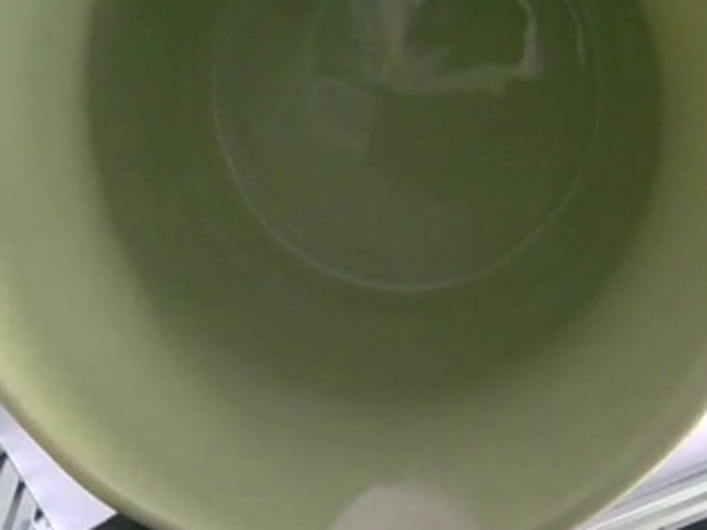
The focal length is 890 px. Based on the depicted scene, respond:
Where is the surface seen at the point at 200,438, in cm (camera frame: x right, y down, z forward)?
(-1.9, 2.1, 10.7)

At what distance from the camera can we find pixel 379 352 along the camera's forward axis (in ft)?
0.420

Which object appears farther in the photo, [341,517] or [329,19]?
[329,19]

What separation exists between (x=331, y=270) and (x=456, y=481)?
51mm

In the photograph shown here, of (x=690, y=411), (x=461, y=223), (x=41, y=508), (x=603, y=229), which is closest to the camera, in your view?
(x=690, y=411)

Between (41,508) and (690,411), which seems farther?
(41,508)

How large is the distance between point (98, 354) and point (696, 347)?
68 millimetres

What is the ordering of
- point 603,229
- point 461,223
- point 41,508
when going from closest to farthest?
point 603,229, point 461,223, point 41,508

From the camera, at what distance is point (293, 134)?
0.144 metres

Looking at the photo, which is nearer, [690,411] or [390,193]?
[690,411]

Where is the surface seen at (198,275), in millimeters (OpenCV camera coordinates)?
(-23, 2, 133)

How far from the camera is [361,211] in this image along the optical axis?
14.3cm

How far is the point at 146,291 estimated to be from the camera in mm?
123

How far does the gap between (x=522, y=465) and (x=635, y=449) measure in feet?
0.044

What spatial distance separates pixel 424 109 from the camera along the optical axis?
141 mm

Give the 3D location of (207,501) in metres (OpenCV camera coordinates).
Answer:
(-0.017, 0.027, 0.098)

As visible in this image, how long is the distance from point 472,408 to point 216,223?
0.172 feet

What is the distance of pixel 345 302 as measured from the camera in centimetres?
13.7

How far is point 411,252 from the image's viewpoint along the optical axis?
0.141 meters

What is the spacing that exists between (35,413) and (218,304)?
0.040m

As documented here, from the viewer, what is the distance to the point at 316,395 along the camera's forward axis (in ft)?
0.394

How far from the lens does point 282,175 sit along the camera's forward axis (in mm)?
144
